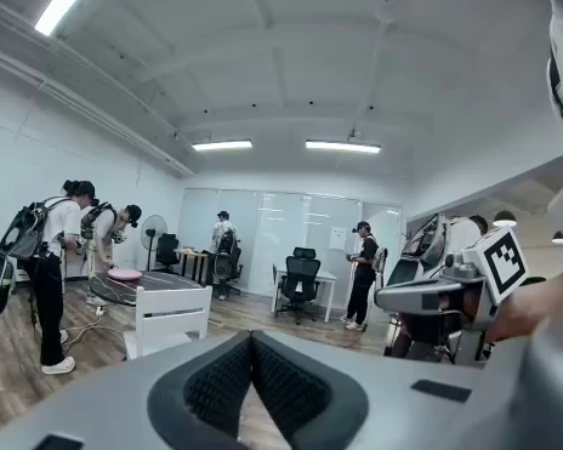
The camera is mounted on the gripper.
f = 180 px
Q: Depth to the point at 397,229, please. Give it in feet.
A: 12.5ft
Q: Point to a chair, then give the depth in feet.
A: 168,317, 2.1ft
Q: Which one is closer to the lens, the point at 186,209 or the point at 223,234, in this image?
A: The point at 223,234
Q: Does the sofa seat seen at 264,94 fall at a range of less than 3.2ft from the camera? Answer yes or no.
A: I can't tell, because I don't see any sofa seat.
